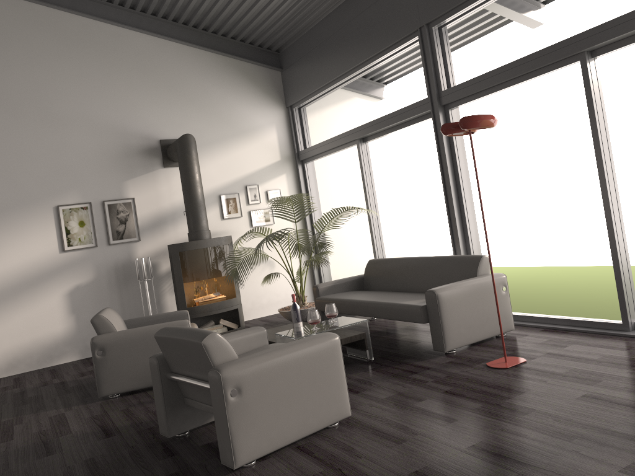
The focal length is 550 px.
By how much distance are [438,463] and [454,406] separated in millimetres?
735

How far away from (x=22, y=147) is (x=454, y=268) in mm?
5282

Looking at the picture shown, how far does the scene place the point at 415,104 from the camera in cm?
598

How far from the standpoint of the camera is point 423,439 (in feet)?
9.41

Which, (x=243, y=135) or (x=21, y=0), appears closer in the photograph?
(x=21, y=0)

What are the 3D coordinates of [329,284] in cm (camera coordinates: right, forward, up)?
(14, 617, -76)

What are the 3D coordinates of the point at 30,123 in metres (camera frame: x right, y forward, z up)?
(-3.53, 6.75, 1.15)

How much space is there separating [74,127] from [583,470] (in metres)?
6.67

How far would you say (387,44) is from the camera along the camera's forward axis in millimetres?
6191

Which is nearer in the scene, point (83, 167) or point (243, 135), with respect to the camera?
point (83, 167)

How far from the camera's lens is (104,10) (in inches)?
287

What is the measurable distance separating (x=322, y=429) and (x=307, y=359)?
464 millimetres

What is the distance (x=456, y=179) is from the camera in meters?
5.64

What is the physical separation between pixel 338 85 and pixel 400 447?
5.51 meters

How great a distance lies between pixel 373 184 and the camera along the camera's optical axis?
713cm

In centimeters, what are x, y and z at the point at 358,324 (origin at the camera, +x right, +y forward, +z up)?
(35, 472, -93)

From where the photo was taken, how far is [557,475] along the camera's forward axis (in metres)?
2.30

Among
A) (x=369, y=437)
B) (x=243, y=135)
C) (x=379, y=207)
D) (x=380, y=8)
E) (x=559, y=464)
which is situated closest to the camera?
(x=559, y=464)

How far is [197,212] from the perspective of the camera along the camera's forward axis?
7.00m

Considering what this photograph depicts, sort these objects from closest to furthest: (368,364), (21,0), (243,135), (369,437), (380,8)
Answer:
(369,437) < (368,364) < (380,8) < (21,0) < (243,135)

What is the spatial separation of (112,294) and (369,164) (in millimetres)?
3701

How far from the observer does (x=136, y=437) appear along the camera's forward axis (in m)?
3.59

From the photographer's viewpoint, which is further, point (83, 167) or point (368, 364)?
point (83, 167)
